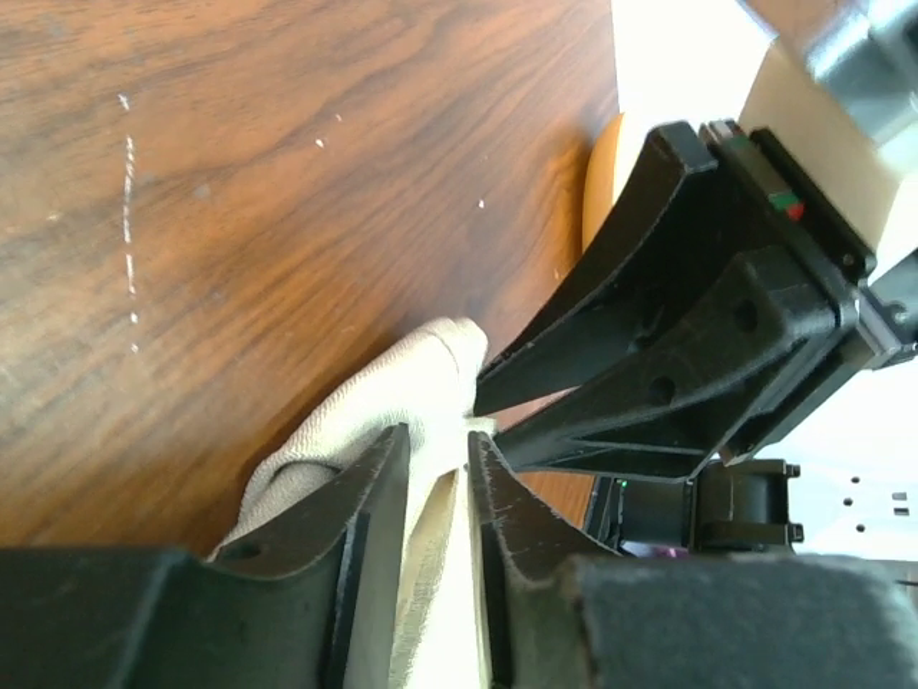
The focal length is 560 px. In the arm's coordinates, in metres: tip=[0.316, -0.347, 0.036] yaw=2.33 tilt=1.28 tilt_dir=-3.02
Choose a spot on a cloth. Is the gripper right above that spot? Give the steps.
Cloth: pixel (419, 383)
Where the gripper would land: (354, 435)
Offset right in the picture ≈ 0.009 m
Offset up in the picture ≈ 0.015 m
Picture right, in the arm's axes = (cos(yaw), sin(yaw)) = (cos(2.33), sin(2.33)) = (-0.688, 0.725)
Picture up, in the arm's axes = (-sin(yaw), cos(yaw)) = (-0.725, -0.688)
Move = offset right · picture right + offset up · picture up = 0.009 · (-0.688, 0.725) + 0.015 · (-0.725, -0.688) = (-0.017, -0.004) m
Target = tip + move = (0.316, -0.347) + (-0.017, -0.004) = (0.299, -0.351) m
Distance to move = √((-0.017)² + (-0.004)²) = 0.017 m
Lined up (within 0.02 m)? 0.017 < 0.02, so yes
